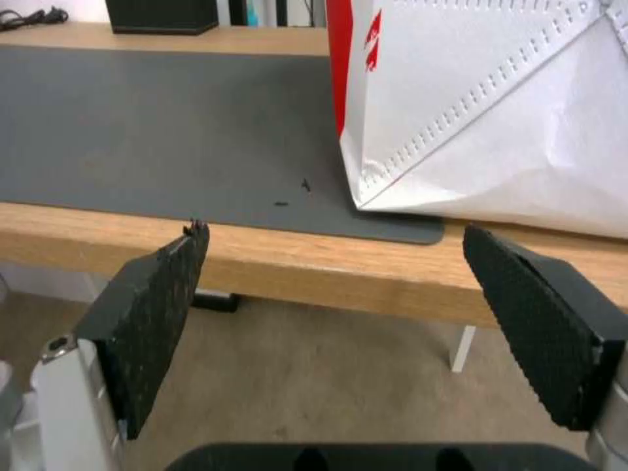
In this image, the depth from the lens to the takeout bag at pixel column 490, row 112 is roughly 18.2 cm.
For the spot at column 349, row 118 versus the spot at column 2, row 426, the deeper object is the spot at column 349, row 118.
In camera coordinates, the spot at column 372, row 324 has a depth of 116.9 cm.
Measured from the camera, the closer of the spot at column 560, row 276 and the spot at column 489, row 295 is the spot at column 560, row 276.
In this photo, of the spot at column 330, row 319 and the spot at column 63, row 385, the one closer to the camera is the spot at column 63, row 385.
